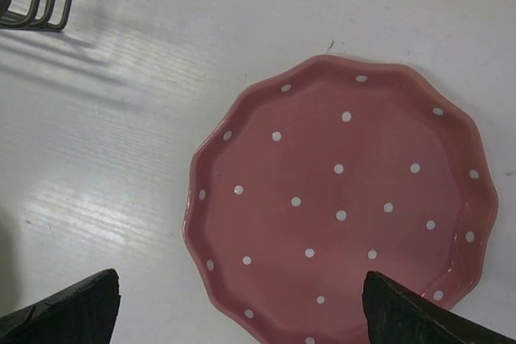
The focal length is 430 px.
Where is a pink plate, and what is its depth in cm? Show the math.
Location: (340, 170)
Opposite edges: (200, 271), (479, 143)
Apparent size = sqrt((479 - 200)^2 + (271 - 143)^2) = 307 px
True size ≈ 19.3 cm
Depth = focal length * true size / apparent size = 430 * 19.3 / 307 = 27.0 cm
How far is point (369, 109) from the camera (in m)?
0.270
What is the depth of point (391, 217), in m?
0.283
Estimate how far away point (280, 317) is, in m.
0.298
